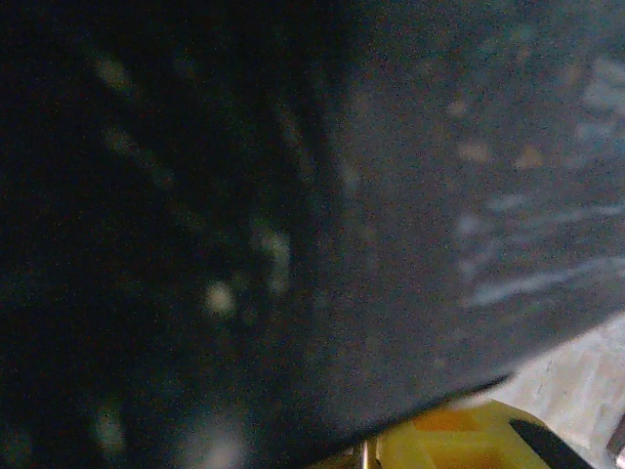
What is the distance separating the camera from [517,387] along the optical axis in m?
0.212

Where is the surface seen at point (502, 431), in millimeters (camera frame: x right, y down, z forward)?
(31, 30, 60)

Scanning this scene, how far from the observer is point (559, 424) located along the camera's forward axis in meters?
0.254

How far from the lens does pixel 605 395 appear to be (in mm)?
293

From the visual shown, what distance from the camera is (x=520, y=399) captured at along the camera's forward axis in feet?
0.712

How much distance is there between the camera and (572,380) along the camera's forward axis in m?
0.253

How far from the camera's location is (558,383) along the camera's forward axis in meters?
0.241

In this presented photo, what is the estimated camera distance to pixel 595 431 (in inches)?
11.55

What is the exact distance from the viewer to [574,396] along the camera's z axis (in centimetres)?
26.0

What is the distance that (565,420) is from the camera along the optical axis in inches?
10.21

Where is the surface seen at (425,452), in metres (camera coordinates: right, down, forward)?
(0.017, 0.031, 0.055)
